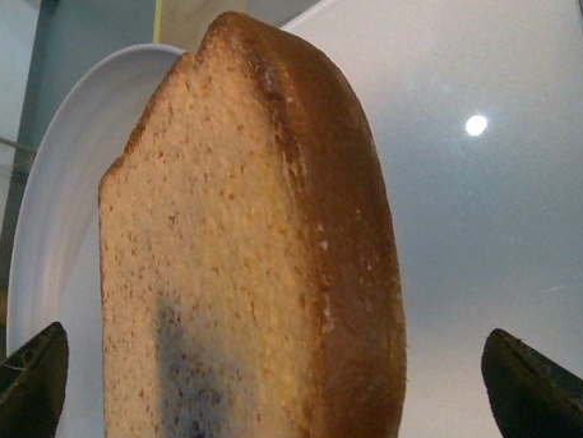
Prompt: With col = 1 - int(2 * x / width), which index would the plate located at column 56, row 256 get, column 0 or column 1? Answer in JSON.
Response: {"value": "column 1"}

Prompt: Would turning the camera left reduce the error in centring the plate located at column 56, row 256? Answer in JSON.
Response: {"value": "yes"}

